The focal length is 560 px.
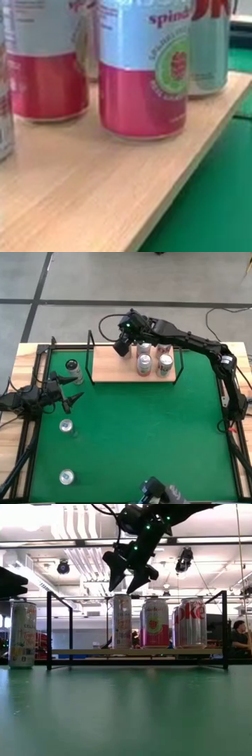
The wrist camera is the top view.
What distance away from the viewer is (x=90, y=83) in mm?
486

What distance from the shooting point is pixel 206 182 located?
440 mm

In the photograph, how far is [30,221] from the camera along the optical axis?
0.32 m

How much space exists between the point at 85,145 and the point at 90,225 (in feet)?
0.31

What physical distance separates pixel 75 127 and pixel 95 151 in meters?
0.04

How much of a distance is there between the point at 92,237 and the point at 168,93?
0.431ft

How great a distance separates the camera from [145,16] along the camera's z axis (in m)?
0.36

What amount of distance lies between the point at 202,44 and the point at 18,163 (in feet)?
0.60

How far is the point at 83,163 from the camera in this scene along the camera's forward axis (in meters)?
0.38

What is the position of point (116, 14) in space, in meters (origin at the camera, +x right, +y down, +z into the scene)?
(-0.006, -0.073, 0.365)

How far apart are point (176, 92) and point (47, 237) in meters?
0.15

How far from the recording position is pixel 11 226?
1.025ft

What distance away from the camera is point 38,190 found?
1.133 feet

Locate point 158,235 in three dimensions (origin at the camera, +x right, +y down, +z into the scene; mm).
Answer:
(21, 73, 378)

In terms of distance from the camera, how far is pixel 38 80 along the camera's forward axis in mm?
417

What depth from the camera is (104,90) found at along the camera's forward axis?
400 mm

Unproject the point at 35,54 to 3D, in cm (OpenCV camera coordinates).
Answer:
(-6.7, -5.3, 40.9)
